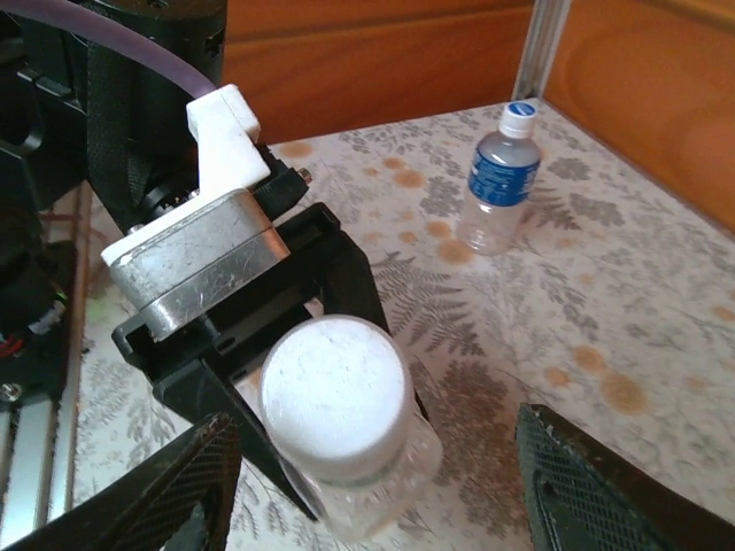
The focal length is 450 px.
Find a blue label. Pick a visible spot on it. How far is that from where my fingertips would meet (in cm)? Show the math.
Where the fingertips would meet: at (378, 429), depth ≈ 9.6 cm
Blue label: at (496, 184), depth ≈ 42.8 cm
Forward = object depth - fingertip depth = 42.8 - 9.6 = 33.2 cm
Right of the fingertips ≈ 12.0 cm
Down from the fingertips ≈ -12.4 cm
Total distance = sqrt(forward^2 + right^2 + down^2) = sqrt(33.2^2 + 12.0^2 + (-12.4)^2) = 37.4 cm
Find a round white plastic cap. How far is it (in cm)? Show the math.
Location: (338, 404)
Opposite edges: (337, 316), (337, 480)
Size in pixels = 480 - 316 = 164 px
True size ≈ 4.0 cm
Distance from the camera = focal length * true size / size in pixels = 450 * 4.0 / 164 = 11.0 cm
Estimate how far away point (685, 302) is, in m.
0.455
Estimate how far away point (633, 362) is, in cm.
40.6
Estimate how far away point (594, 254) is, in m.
0.504
